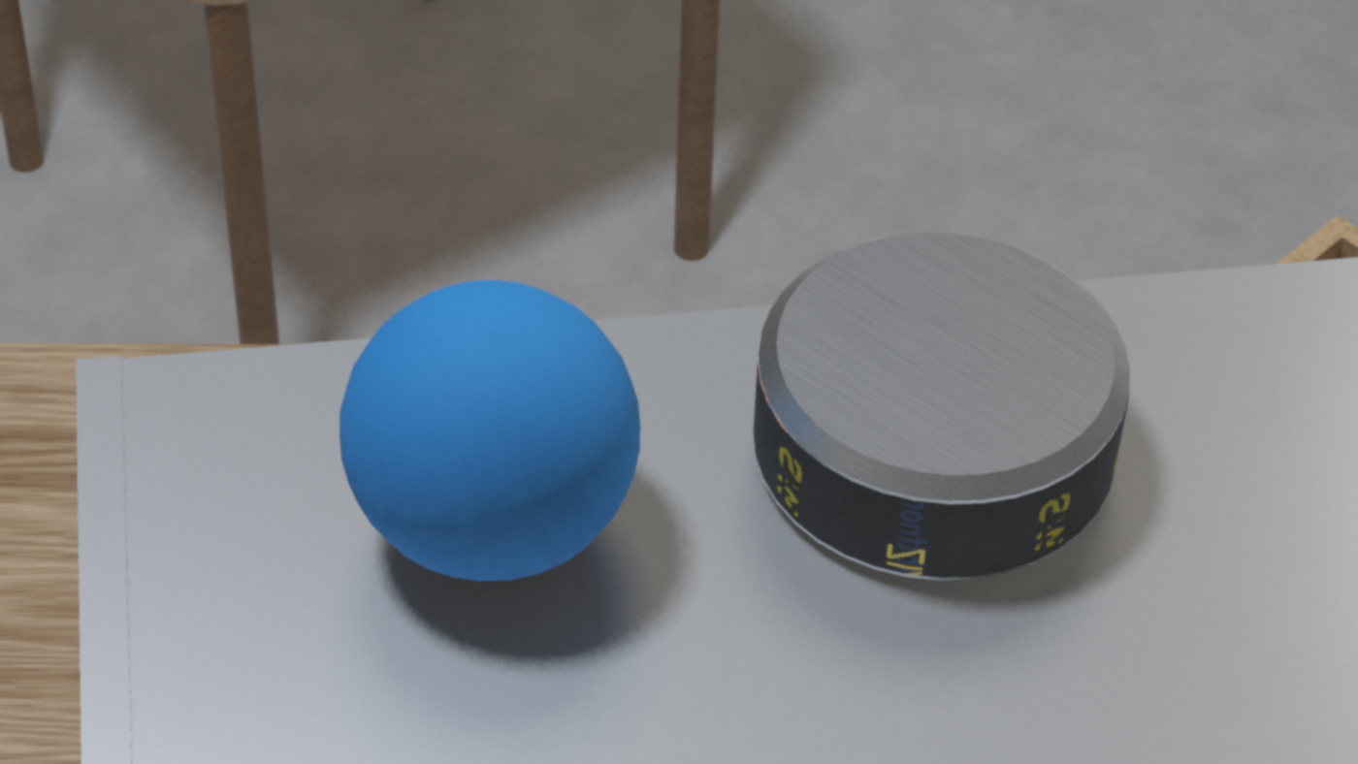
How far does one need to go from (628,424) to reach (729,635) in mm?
55

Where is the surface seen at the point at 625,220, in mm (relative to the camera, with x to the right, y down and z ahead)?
(-42, -127, 2507)

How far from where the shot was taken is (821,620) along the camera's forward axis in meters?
0.71

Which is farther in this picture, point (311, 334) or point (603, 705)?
point (311, 334)

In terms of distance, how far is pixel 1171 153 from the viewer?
257.7 cm

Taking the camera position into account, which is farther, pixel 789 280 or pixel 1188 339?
pixel 789 280

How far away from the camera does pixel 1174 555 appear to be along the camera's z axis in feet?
2.39

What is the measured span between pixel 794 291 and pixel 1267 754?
15.0 centimetres

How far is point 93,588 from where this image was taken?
0.71m

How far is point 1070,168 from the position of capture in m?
2.56

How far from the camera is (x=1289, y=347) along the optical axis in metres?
0.78

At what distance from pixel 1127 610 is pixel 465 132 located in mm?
1894

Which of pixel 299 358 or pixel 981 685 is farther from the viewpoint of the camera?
pixel 299 358

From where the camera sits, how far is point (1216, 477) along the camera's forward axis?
0.75 m

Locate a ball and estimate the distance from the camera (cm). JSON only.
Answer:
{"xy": [490, 430], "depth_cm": 67.1}

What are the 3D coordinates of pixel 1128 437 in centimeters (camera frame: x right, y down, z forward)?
(10.7, 1.3, 75.4)

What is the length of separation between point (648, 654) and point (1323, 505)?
0.538ft

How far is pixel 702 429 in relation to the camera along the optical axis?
0.75 m
